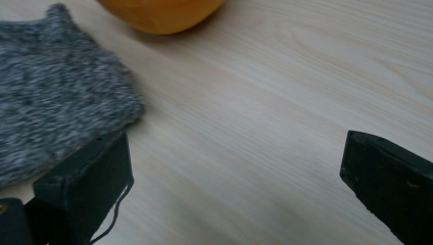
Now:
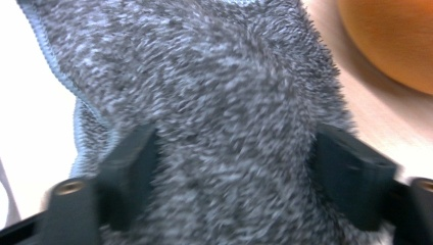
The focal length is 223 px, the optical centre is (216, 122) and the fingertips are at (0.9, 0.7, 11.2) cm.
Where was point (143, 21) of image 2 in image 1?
out of view
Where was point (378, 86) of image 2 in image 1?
[154, 41]
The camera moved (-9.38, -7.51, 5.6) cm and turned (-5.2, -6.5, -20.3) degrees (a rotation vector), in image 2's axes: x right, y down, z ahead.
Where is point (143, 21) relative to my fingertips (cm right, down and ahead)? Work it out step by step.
In image 1: out of view, so can't triangulate
Depth by eye ≈ 10.4 cm
Right of the camera = (x - centre x) * depth / focal length = (143 - 216) * 10.4 / 223 = -3.4 cm
Down from the camera = (y - centre y) * depth / focal length = (21 - 122) * 10.4 / 223 = -4.7 cm
From the fingertips = (right, down, depth) - fingertips = (-3.4, -4.7, 10.4) - (0.9, 0.7, 11.2) = (-4.3, -5.4, -0.8) cm
Between the fingers? no
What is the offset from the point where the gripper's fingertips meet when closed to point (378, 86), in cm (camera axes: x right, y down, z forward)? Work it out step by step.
In image 1: (154, 41)
Lens distortion: small
Without the rotation = (154, 41) rotated by (5.2, 6.5, 20.3) degrees = (214, 7)
Disparity in x = 214 - 378 = -164 px
Pixels from centre = 214 - 216 = -2 px
Depth = (focal length * move right - pixels from centre * move ahead) / disparity = (223 * (-9.38) - (-2) * 5.6) / (-164) = (-2091.74 - (-11.2)) / (-164) = -2080.54 / (-164) = 12.7 cm
Right of the camera ≈ 9.4 cm
Down from the camera ≈ -2.1 cm
From the fingertips = (right, down, depth) - fingertips = (9.4, -2.1, 12.7) - (0.9, 0.7, 11.2) = (8.5, -2.8, 1.5) cm
Between the fingers? no
